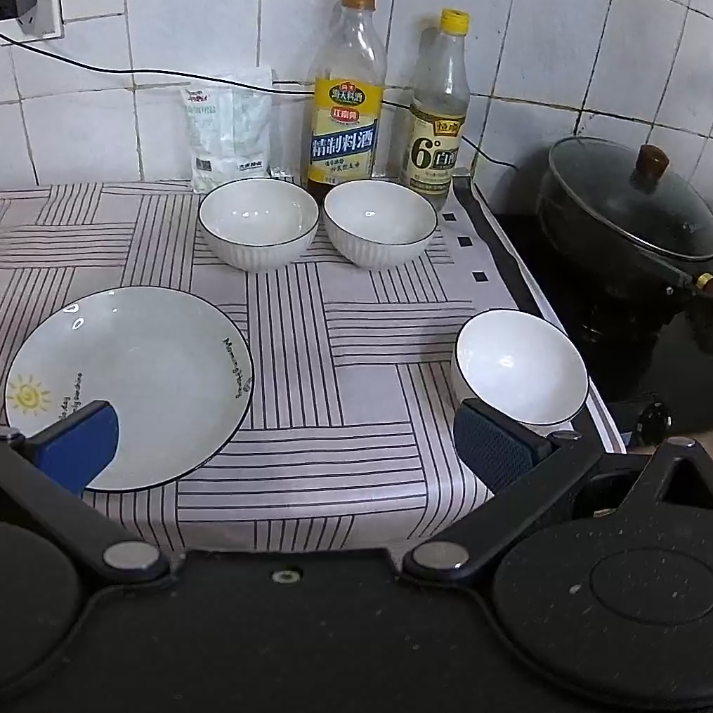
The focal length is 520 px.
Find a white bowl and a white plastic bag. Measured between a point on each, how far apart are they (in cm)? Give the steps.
White bowl: pixel (258, 223), depth ≈ 55.1 cm
White plastic bag: pixel (227, 122), depth ≈ 57.1 cm
Gap across the image ≈ 12.5 cm
Depth gap = 57.1 - 55.1 = 2.0 cm
Total distance = √(gap across the image² + depth gap²) = √(12.5² + 2.0²) = 12.7 cm
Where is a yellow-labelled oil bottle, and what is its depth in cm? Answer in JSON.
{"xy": [352, 55], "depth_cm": 51.0}
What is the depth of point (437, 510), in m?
0.361
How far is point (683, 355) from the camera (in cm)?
57.1
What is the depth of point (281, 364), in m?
0.444
